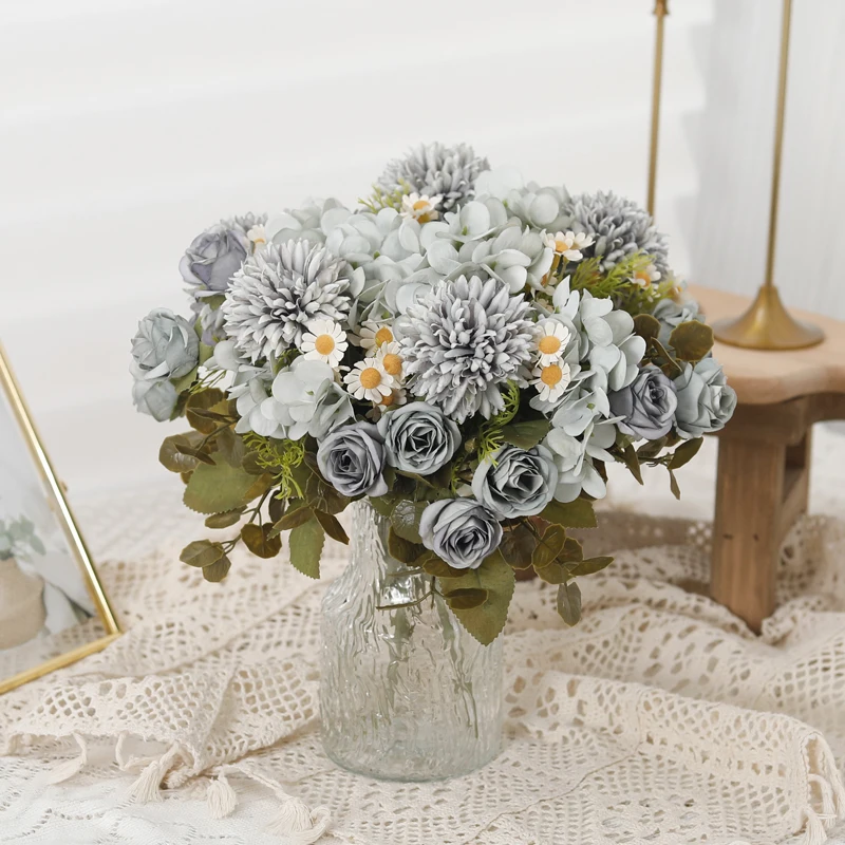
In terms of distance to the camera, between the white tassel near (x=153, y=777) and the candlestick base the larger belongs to the candlestick base.
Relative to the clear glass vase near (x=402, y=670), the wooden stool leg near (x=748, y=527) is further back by 0.22 metres.
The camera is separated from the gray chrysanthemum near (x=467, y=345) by 0.91 metres.
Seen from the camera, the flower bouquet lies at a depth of 0.91 metres.
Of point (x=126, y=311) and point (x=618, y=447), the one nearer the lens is point (x=618, y=447).
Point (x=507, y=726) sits 1.10 metres from the camera.
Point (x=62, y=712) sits 1.06 metres from the camera.
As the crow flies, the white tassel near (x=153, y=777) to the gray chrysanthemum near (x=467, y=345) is 0.31 metres.
